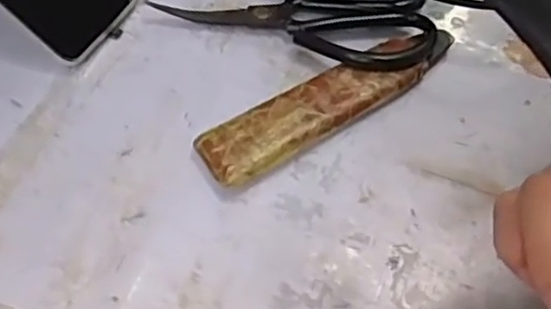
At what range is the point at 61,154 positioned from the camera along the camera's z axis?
0.408 meters

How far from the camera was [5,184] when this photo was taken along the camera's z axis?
0.397 metres

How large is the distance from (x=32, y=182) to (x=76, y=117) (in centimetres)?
4.9

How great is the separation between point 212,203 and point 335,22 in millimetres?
152

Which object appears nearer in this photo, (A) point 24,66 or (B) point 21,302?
(B) point 21,302

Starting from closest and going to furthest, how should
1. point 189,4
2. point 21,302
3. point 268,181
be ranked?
point 21,302, point 268,181, point 189,4

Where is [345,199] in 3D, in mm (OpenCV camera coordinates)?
(42, 27, 405)

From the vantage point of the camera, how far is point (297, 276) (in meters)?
0.380

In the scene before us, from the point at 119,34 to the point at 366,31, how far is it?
0.545 feet

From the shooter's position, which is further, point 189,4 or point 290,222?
point 189,4

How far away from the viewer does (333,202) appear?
40.3 cm

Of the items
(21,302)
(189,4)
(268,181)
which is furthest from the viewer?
(189,4)

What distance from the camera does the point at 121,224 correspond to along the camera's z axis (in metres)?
0.389

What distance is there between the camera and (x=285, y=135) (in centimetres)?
40.4

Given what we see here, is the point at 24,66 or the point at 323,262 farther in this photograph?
the point at 24,66

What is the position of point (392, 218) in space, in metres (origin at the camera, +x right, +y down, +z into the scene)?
(0.070, 0.038, 0.400)

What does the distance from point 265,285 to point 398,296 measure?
0.245ft

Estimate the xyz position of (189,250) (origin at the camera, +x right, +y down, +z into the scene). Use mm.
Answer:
(-48, 54, 383)

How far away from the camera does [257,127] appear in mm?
404

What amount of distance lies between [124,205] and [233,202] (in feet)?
0.205

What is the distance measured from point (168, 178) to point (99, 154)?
1.76 inches

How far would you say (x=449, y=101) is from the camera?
0.443 metres

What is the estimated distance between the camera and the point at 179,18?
0.454 metres
